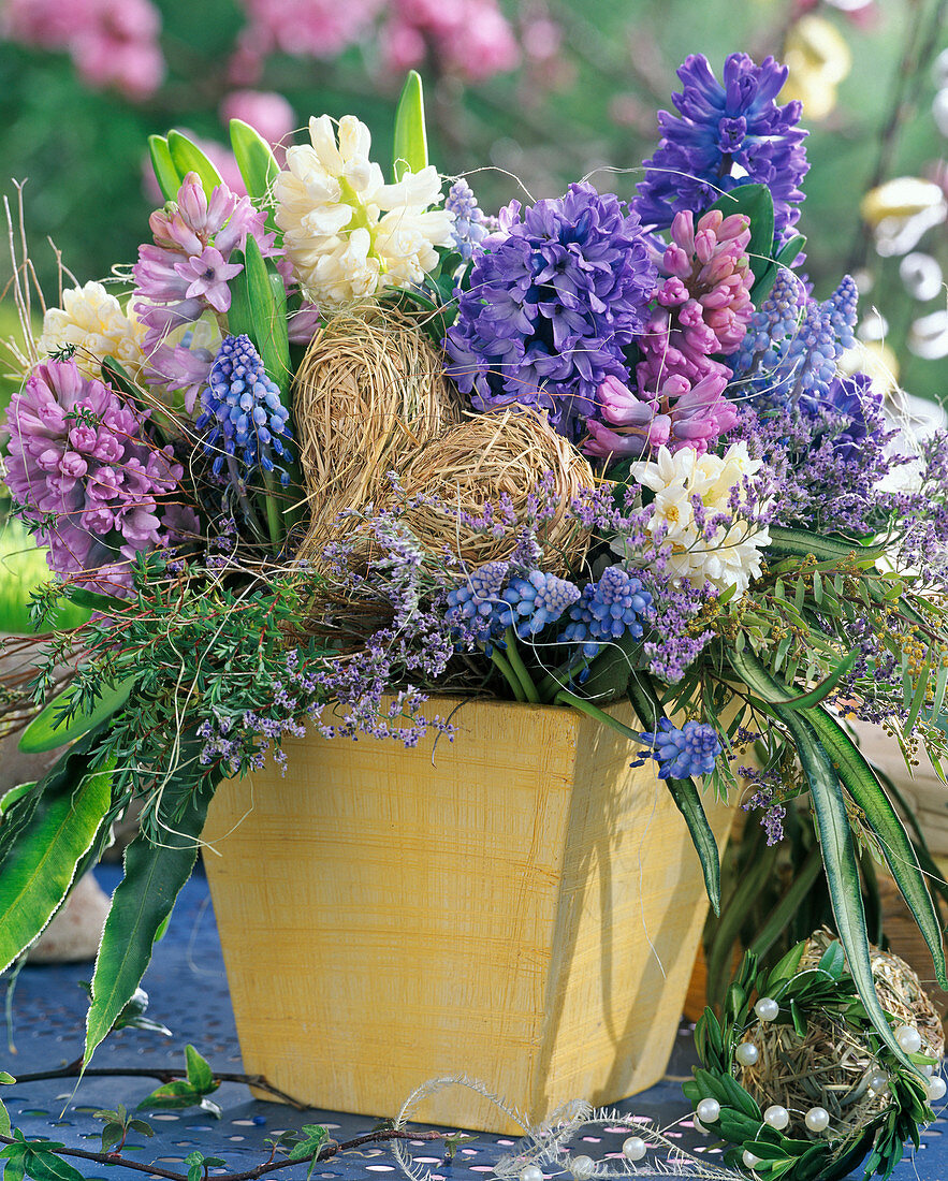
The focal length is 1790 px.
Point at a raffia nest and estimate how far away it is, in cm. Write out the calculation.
Position in the image: (364, 410)
Edge pixels: (311, 556), (399, 314)
Apparent size = √((399 - 311)² + (556 - 314)²) = 258 px
Real size ≈ 9.4 cm
Distance = focal length · real size / apparent size = 1790 · 9.4 / 258 = 65.2 cm
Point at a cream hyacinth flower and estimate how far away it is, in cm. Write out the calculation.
Position in the image: (354, 216)
Edge pixels: (293, 148), (413, 282)
Apparent size = √((413 - 293)² + (282 - 148)²) = 180 px
Real size ≈ 6.7 cm
Distance = focal length · real size / apparent size = 1790 · 6.7 / 180 = 66.6 cm
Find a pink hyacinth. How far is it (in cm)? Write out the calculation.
Position in the image: (191, 276)
Edge pixels: (158, 382), (217, 187)
Apparent size = √((217 - 158)² + (382 - 187)²) = 204 px
Real size ≈ 7.3 cm
Distance = focal length · real size / apparent size = 1790 · 7.3 / 204 = 64.1 cm
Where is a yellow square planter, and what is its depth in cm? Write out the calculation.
Position in the image: (460, 914)
Edge pixels: (218, 924), (703, 904)
Apparent size = √((703 - 218)² + (924 - 904)²) = 485 px
Real size ≈ 17.6 cm
Distance = focal length · real size / apparent size = 1790 · 17.6 / 485 = 65.0 cm
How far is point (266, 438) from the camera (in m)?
0.632
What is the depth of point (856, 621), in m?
0.623
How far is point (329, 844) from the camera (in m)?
0.653
